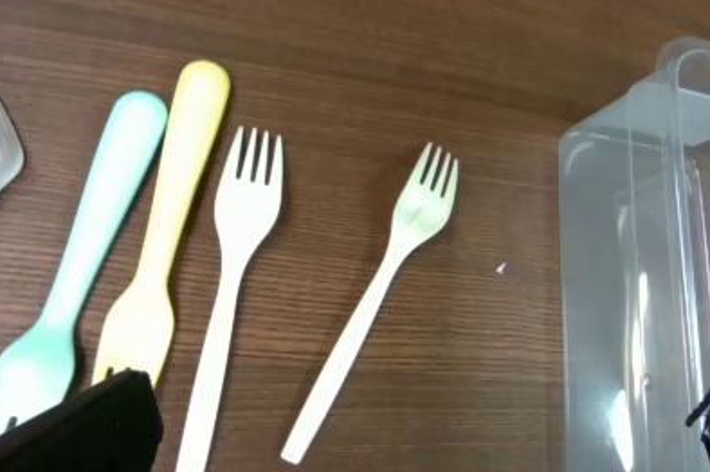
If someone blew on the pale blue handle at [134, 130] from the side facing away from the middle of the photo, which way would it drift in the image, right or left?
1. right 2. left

1

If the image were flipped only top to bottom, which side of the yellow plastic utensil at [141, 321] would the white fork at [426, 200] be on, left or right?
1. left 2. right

2

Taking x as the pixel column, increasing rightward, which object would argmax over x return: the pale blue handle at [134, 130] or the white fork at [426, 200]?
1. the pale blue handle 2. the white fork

2

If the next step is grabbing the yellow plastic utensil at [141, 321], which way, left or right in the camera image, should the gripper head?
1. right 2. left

2

